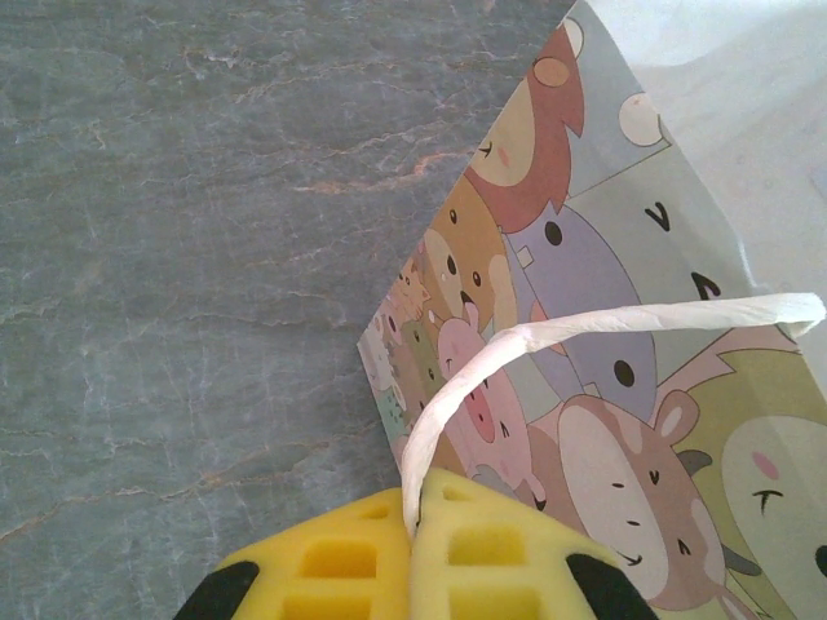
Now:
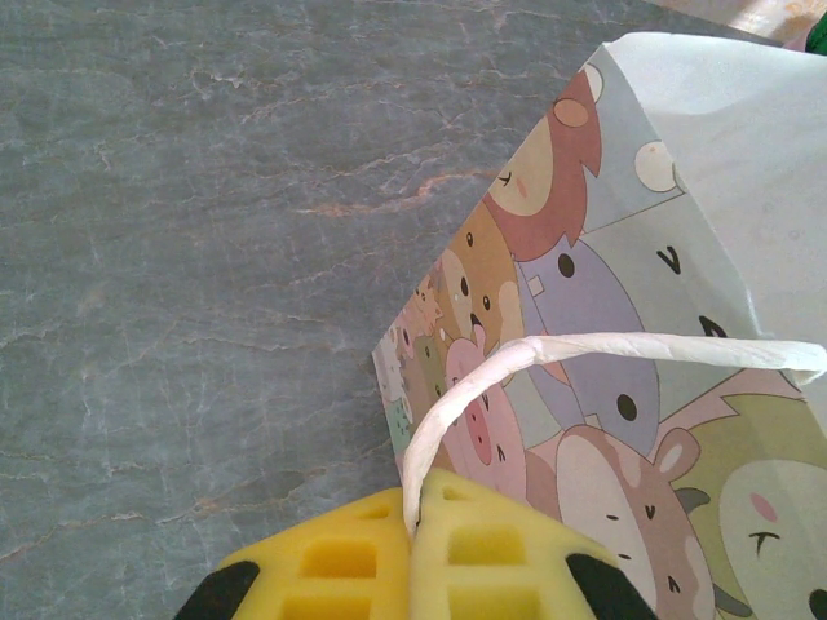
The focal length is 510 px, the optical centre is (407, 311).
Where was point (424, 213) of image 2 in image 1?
[420, 191]
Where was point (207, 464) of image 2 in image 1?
[211, 438]
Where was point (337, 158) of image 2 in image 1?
[333, 136]
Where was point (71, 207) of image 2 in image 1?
[67, 185]
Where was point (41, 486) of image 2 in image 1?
[44, 462]
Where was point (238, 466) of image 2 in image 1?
[242, 440]
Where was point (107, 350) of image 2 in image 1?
[107, 327]
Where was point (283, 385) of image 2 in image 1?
[285, 360]
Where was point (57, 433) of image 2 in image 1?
[58, 409]
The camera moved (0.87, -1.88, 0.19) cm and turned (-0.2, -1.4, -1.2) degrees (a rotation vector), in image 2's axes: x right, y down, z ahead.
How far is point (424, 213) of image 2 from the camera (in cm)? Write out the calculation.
In image 1: (420, 191)
Lens distortion: small
Without the rotation = (420, 191) rotated by (0.2, 1.4, 1.2) degrees = (435, 189)
Parallax in y = 189 - 213 = -24 px
Pixels from centre = 189 - 311 = -122 px
Depth = (focal length · move down - pixels from centre · move ahead) / parallax = (510 · (-1.88) - (-122) · 0.19) / (-24) = (-958.8 - (-23.18)) / (-24) = -935.62 / (-24) = 39.0 cm
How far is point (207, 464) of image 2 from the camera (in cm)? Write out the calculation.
In image 1: (211, 438)
Lens distortion: small
Without the rotation = (211, 438) rotated by (0.2, 1.4, 1.2) degrees = (223, 431)
Parallax in y = 431 - 464 = -33 px
Pixels from centre = 431 - 311 = 120 px
Depth = (focal length · move down - pixels from centre · move ahead) / parallax = (510 · (-1.88) - 120 · 0.19) / (-33) = (-958.8 - 22.8) / (-33) = -981.6 / (-33) = 29.7 cm
